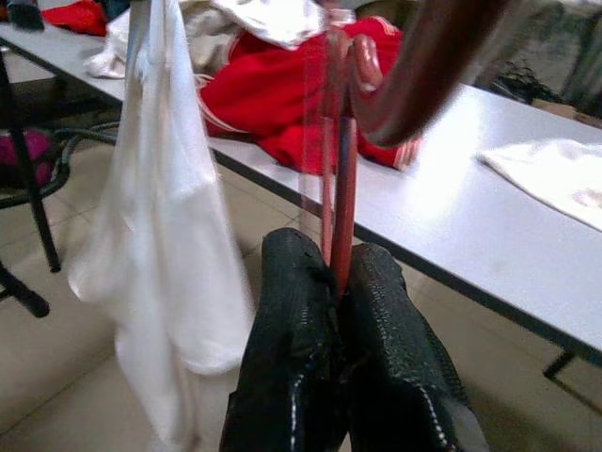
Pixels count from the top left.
- In three-dimensional space, how far apart are the point at (498, 220) and the point at (502, 293), in centimetres? No need to be exact.
- 11 cm.
- Range to the point at (261, 45), in centimetres? No need to be exact.
- 43 cm.
- Less than 47 cm between the lens and the point at (502, 293)?
- Yes.
- Tell me how far into the scene the point at (399, 224) sits, measured from the camera. I need it in centimetres. No need to be exact.
- 36 cm.
- which of the point at (508, 271) and the point at (29, 53) does the camera see from farther away
- The point at (29, 53).
- ok so the point at (498, 220) and the point at (439, 161), which one is further away from the camera in this shot
- The point at (439, 161).
- Next, the distance between the point at (399, 224) and the point at (439, 161). I need it in centimetres. No need to be exact.
- 17 cm.
- distance the point at (261, 45) and the point at (29, 53)
I need it in centimetres. No need to be exact.
- 40 cm.
